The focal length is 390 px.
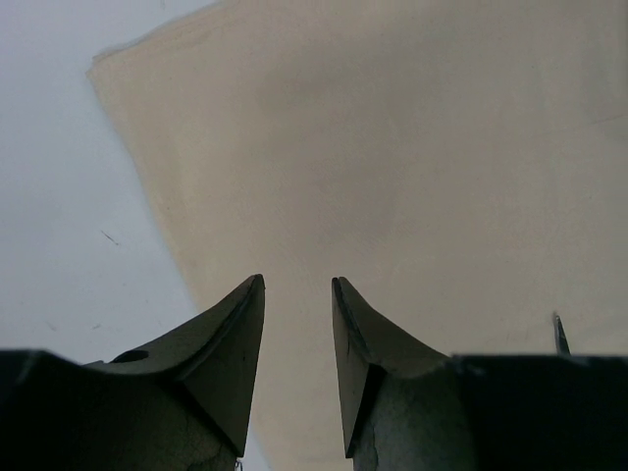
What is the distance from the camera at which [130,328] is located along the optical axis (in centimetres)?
33.9

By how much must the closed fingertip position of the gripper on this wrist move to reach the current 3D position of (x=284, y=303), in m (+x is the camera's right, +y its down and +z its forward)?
(-0.018, 0.036, 0.174)

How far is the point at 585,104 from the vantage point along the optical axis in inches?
10.45

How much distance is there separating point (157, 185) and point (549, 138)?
29.2 centimetres

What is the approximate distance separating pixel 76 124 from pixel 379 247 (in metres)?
0.248

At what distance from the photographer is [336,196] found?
0.293 meters

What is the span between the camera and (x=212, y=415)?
0.083m

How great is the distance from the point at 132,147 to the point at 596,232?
359mm

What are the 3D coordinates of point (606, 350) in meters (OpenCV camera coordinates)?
(0.250, 0.094, 0.324)

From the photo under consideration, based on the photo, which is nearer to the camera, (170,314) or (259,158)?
(259,158)

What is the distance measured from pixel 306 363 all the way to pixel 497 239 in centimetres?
18.9

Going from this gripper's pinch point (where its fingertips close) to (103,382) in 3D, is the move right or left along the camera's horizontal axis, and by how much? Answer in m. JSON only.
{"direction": "left", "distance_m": 0.018}

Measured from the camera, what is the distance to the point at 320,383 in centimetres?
34.6

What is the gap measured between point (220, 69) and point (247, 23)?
36mm

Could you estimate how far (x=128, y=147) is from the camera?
29.0 centimetres

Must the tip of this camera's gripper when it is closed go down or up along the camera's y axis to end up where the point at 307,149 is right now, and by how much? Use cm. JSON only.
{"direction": "up", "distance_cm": 8.3}

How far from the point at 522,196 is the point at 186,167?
9.98 inches

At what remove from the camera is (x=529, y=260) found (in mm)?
302

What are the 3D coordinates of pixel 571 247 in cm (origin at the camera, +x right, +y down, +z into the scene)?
(20.2, 0.6, 29.7)

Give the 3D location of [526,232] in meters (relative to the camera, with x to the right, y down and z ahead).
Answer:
(0.165, -0.006, 0.295)

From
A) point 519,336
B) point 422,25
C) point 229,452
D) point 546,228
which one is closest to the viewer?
point 229,452

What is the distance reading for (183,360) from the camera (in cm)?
7.1

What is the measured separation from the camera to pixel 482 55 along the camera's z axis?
259 millimetres

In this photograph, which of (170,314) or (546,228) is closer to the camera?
(546,228)

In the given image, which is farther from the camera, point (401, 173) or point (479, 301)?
point (479, 301)

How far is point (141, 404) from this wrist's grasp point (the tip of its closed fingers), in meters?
0.100

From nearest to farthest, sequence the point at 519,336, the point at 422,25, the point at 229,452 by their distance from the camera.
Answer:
the point at 229,452, the point at 422,25, the point at 519,336
